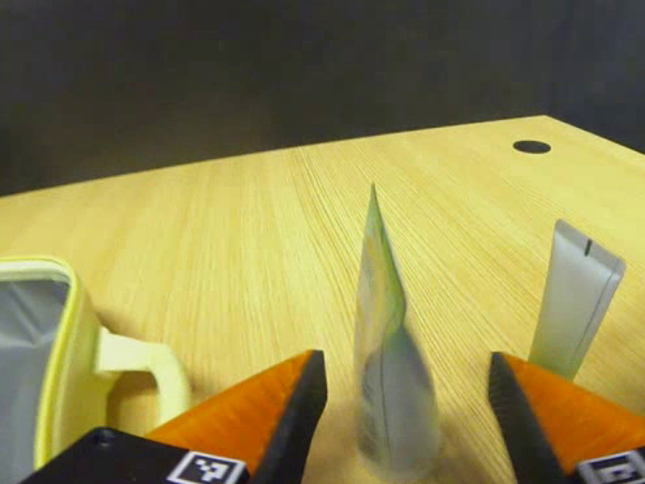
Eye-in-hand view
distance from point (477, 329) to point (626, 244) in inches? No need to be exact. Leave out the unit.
7
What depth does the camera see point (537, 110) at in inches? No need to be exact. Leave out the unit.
26
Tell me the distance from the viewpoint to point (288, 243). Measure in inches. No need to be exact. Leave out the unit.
15
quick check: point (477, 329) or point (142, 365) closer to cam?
point (142, 365)
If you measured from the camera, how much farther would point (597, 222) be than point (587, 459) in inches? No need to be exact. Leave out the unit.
11
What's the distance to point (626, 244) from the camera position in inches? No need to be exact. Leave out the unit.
12
